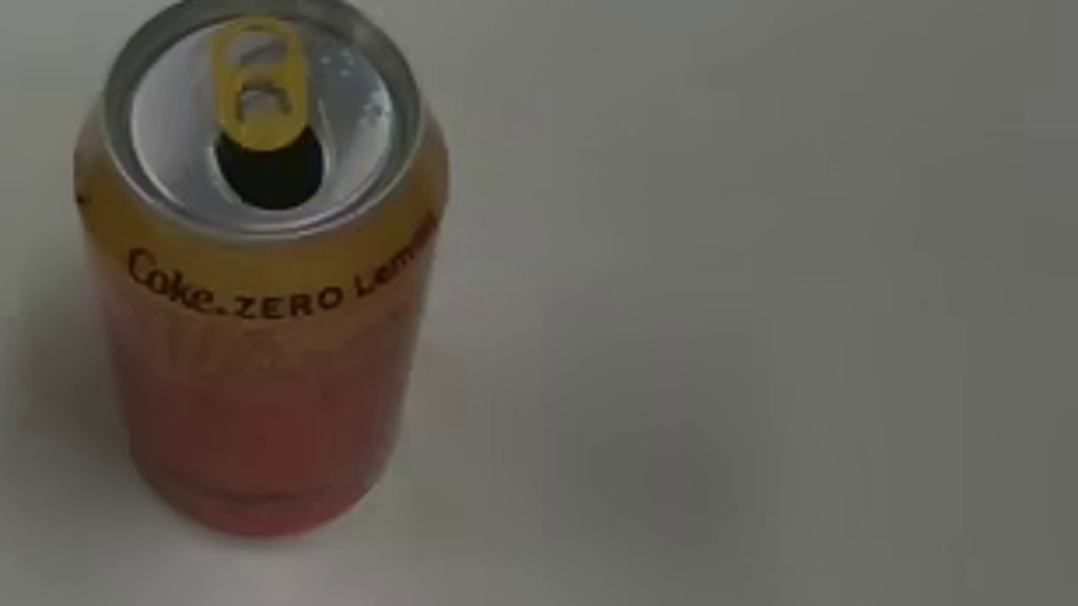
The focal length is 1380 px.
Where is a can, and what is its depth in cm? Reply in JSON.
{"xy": [260, 218], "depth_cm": 22.3}
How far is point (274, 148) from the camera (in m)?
0.23
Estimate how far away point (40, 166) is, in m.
0.37
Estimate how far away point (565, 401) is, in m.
0.34
